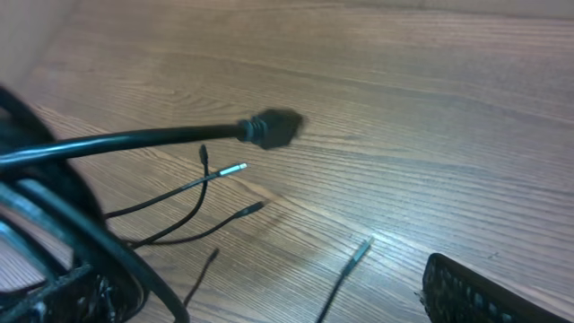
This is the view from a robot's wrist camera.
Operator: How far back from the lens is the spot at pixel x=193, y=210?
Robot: 46.9 centimeters
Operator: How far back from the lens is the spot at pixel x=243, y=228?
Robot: 43.7 centimeters
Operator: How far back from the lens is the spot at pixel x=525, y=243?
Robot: 33.7 centimeters
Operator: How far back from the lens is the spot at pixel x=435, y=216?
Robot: 37.3 centimeters
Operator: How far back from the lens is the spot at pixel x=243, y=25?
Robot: 58.9 centimeters
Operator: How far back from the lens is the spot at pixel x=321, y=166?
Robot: 43.8 centimeters
